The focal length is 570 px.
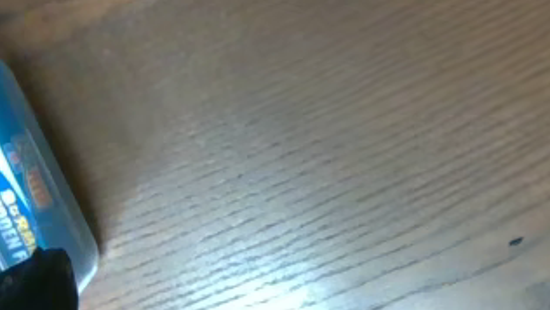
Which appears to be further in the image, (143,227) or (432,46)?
(143,227)

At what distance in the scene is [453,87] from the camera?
0.781 feet

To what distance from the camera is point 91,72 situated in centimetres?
25.3

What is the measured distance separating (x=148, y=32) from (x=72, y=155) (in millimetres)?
65

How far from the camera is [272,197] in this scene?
0.258 metres

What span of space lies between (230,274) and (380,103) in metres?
0.103

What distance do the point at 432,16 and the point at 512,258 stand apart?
0.384 ft

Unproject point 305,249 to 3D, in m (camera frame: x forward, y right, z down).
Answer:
(0.263, 0.015, 0.042)

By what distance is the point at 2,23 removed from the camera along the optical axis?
252mm

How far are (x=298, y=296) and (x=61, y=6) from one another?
0.165 m

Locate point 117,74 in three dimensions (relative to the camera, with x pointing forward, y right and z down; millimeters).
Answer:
(252, -67, -35)

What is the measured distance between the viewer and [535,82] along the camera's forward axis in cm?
23.3

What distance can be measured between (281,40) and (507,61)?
99 millimetres

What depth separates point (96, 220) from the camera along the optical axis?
27.0 cm

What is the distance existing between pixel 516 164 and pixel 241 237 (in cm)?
12.8

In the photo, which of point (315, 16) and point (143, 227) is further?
point (143, 227)

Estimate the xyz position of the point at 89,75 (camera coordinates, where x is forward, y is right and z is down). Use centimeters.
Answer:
(25.4, -7.9, -3.5)

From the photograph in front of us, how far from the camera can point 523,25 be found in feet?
0.748

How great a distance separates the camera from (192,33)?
0.802 feet

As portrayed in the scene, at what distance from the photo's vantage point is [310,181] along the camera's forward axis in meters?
0.255
